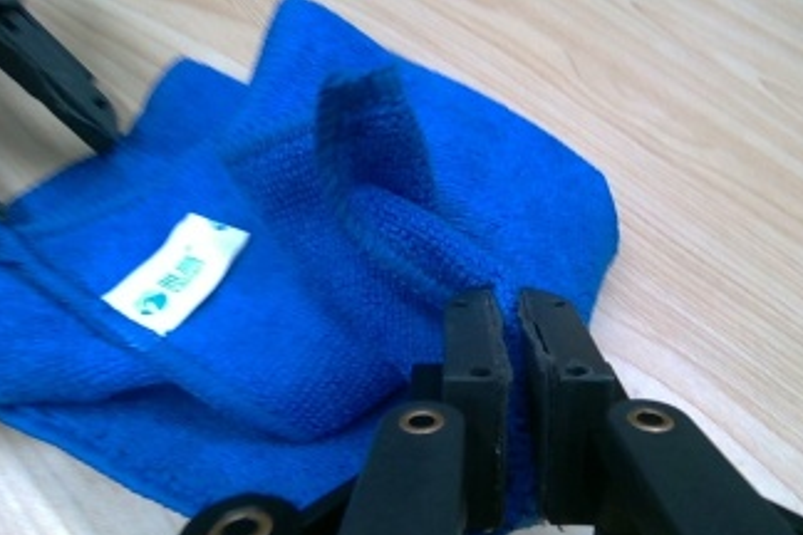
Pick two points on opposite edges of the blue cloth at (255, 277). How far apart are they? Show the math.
Actual size ≈ 16.1 cm
Opposite edges: (29, 432), (504, 107)
Size in pixels = √((504 − 29)² + (432 − 107)²) = 576 px
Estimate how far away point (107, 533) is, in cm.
12.7
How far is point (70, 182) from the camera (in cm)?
17.0
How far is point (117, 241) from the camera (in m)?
0.137
